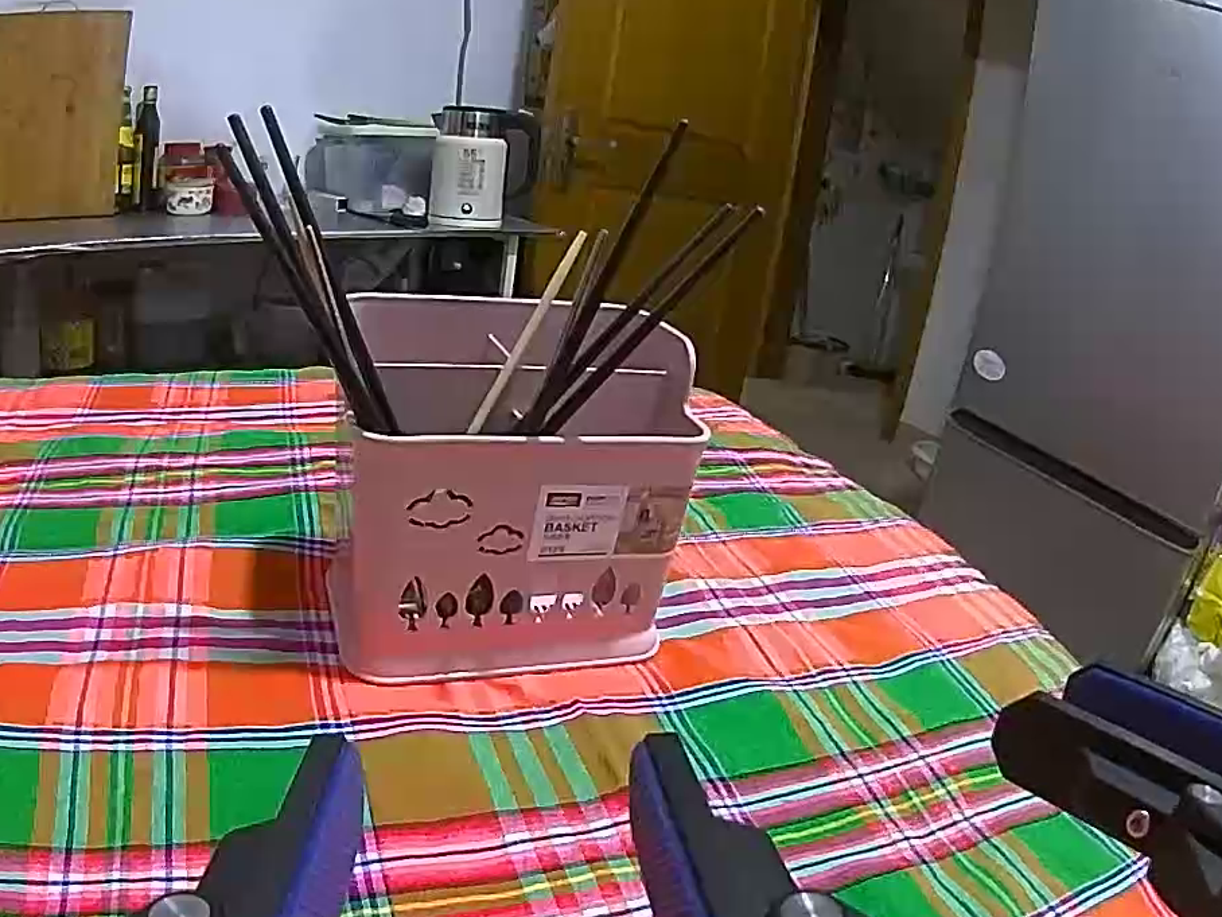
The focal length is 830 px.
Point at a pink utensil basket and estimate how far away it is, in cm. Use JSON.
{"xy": [485, 551], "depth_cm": 33.1}
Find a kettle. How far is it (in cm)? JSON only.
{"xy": [470, 168], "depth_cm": 145.4}
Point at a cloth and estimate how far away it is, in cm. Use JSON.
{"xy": [22, 660], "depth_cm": 30.7}
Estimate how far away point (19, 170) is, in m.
1.319
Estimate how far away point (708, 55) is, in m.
1.722
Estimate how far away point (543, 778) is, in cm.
30.4
